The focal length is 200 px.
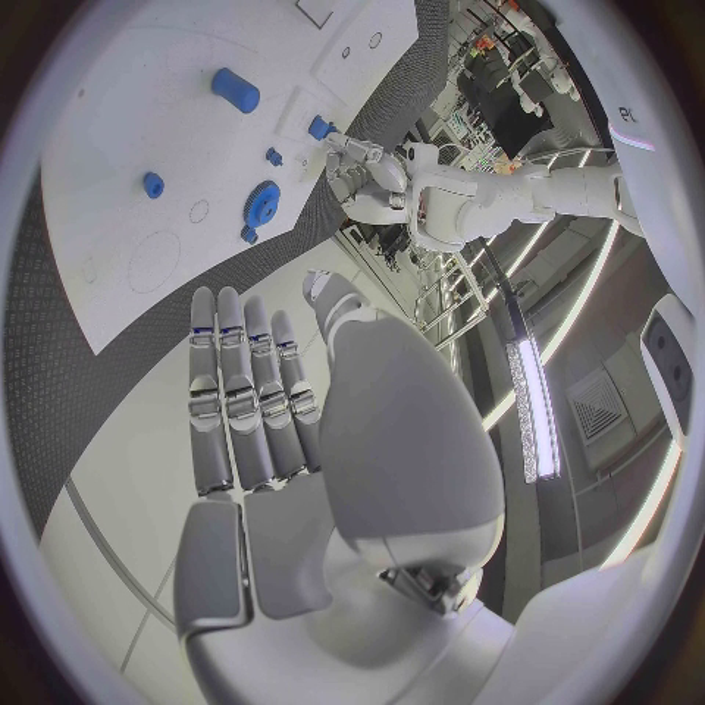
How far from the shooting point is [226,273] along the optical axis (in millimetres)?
308

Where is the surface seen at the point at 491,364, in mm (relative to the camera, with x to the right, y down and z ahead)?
(1802, 125, 2081)

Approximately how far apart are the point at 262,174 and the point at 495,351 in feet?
8.985

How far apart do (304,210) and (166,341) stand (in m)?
0.346

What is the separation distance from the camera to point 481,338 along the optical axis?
237.3 cm

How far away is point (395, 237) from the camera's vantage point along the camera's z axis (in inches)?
70.07

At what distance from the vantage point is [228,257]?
0.277m

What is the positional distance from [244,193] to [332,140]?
132 millimetres

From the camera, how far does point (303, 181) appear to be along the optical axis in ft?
0.974

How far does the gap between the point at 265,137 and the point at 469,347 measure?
116.92 inches

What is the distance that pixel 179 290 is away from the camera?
8.51 inches

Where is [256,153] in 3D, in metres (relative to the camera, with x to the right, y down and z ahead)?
(-0.102, -0.181, 0.170)

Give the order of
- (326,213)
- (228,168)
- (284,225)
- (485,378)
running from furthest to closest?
(485,378) > (326,213) > (284,225) > (228,168)

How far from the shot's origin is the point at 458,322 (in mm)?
2658

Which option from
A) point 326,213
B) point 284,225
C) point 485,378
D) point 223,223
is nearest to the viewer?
point 223,223

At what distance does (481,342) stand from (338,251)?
2208mm

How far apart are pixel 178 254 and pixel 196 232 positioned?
0.030 m

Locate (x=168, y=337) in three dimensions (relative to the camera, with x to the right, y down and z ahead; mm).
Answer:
(-290, -20, 249)

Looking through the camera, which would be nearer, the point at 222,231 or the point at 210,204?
the point at 210,204

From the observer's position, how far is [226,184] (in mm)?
169

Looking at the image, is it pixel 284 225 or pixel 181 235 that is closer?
pixel 181 235

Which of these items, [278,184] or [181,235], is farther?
[278,184]

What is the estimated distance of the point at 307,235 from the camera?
21.11 inches
